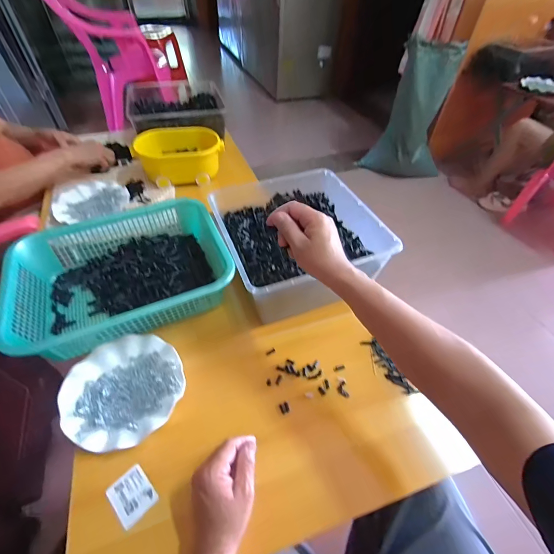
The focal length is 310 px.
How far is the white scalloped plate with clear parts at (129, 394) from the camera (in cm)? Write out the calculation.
Opposite edges: (57, 394), (184, 393)
Actual span ≈ 20.9 cm
Span in the image = sqrt((184 - 57)^2 + (394 - 393)^2) = 127 px
Distance from the camera = focal length * actual span / span in the image = 310 * 20.9 / 127 = 51.0 cm
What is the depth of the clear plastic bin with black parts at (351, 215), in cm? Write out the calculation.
Opposite edges: (253, 302), (398, 237)
Actual span ≈ 33.9 cm
Span in the image = sqrt((398 - 253)^2 + (302 - 237)^2) = 159 px
Distance from the camera = focal length * actual span / span in the image = 310 * 33.9 / 159 = 66.1 cm
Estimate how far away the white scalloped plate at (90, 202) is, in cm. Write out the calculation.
Opposite edges: (50, 209), (128, 190)
Actual span ≈ 21.7 cm
Span in the image = sqrt((128 - 50)^2 + (209 - 190)^2) = 80 px
Distance from the camera = focal length * actual span / span in the image = 310 * 21.7 / 80 = 84.1 cm
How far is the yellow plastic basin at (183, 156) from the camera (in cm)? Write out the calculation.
Opposite edges: (131, 151), (224, 146)
Actual span ≈ 27.6 cm
Span in the image = sqrt((224 - 131)^2 + (151 - 146)^2) = 93 px
Distance from the camera = focal length * actual span / span in the image = 310 * 27.6 / 93 = 92.0 cm
